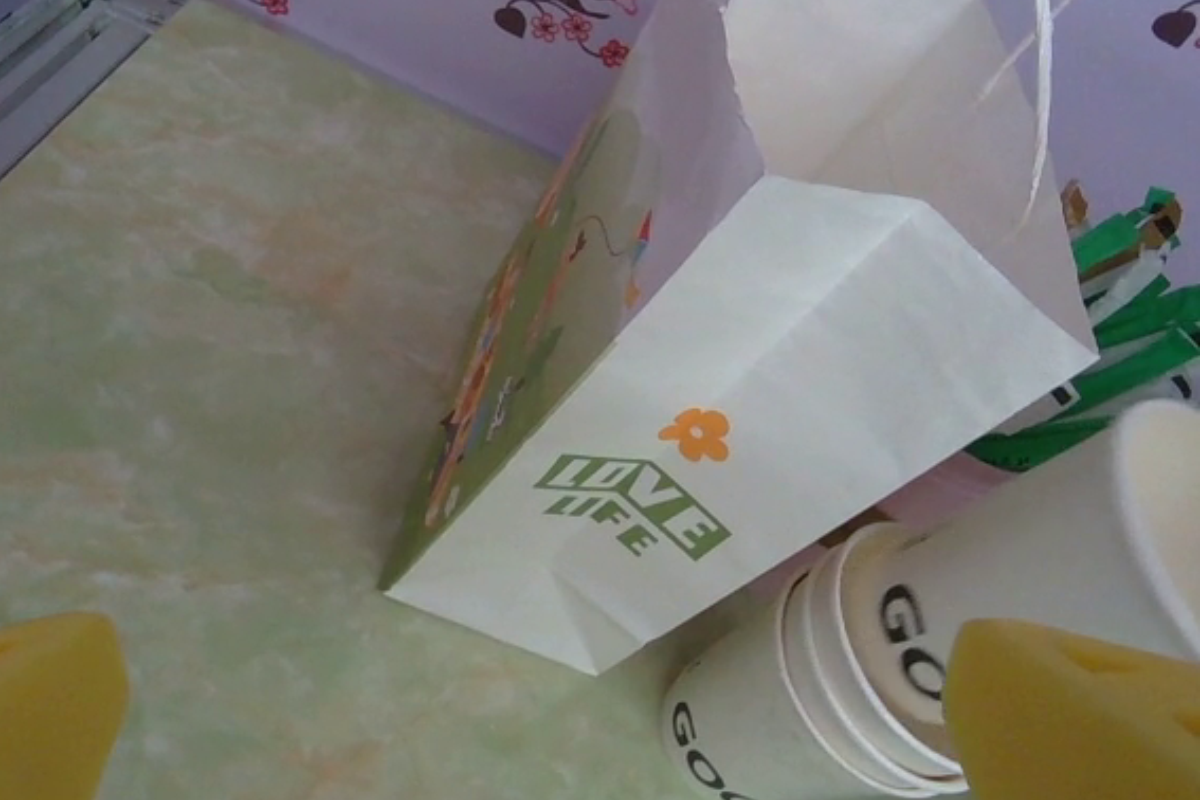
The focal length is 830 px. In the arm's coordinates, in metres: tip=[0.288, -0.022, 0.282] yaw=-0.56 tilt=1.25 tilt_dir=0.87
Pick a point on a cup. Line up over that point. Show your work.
Cup: pixel (1084, 547)
Where the gripper would land: below the picture
Offset right in the picture ≈ 0.159 m
Offset up in the picture ≈ 0.057 m
Picture right, in the arm's axes = (cos(yaw), sin(yaw)) = (cos(-0.56), sin(-0.56)) = (0.847, -0.531)
Picture up, in the arm's axes = (-sin(yaw), cos(yaw)) = (0.531, 0.847)
Move = offset right × picture right + offset up × picture up = 0.159 × (0.847, -0.531) + 0.057 × (0.531, 0.847) = (0.165, -0.036) m
Goal = tip + move = (0.288, -0.022) + (0.165, -0.036) = (0.453, -0.058) m
Length of the move = √(0.165² + (-0.036)²) = 0.169 m
Lined up already (within 0.02 m)? 0.169 ≥ 0.02, so no
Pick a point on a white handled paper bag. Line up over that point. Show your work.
White handled paper bag: pixel (779, 288)
Where the gripper would land: below the picture
Offset right in the picture ≈ 0.085 m
Offset up in the picture ≈ 0.118 m
Picture right, in the arm's axes = (cos(yaw), sin(yaw)) = (cos(-0.56), sin(-0.56)) = (0.847, -0.531)
Picture up, in the arm's axes = (-sin(yaw), cos(yaw)) = (0.531, 0.847)
Move = offset right × picture right + offset up × picture up = 0.085 × (0.847, -0.531) + 0.118 × (0.531, 0.847) = (0.135, 0.055) m
Goal = tip + move = (0.288, -0.022) + (0.135, 0.055) = (0.423, 0.033) m
Length of the move = √(0.135² + 0.055²) = 0.146 m
Lined up already (within 0.02 m)? 0.146 ≥ 0.02, so no
